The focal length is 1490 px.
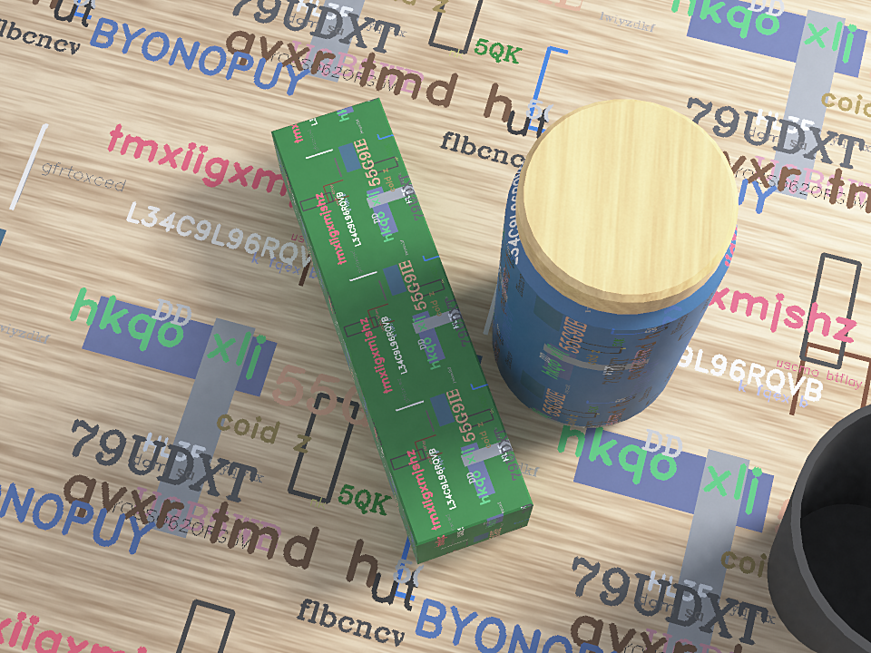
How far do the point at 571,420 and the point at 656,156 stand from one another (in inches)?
5.74

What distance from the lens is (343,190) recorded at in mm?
586

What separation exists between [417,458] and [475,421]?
1.02 inches

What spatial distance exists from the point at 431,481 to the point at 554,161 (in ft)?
0.46

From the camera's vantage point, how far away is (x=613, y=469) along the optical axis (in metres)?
0.59

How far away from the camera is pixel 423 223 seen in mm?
582

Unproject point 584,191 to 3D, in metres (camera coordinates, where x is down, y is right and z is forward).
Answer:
(-0.042, 0.047, 0.468)

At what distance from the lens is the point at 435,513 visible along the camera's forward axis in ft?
1.79

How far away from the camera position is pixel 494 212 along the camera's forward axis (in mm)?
629

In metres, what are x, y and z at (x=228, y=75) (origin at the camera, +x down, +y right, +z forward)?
(-0.109, -0.090, 0.649)

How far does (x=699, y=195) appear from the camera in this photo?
1.535 ft

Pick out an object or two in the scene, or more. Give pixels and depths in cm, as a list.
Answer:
- box (402, 332): 56.7 cm

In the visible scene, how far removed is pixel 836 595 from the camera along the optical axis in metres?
0.57

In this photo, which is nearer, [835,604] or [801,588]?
[801,588]

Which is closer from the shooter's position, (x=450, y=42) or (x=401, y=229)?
(x=401, y=229)

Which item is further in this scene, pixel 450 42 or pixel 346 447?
pixel 450 42

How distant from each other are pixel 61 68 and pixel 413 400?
0.750 feet

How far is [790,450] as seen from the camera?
0.60m
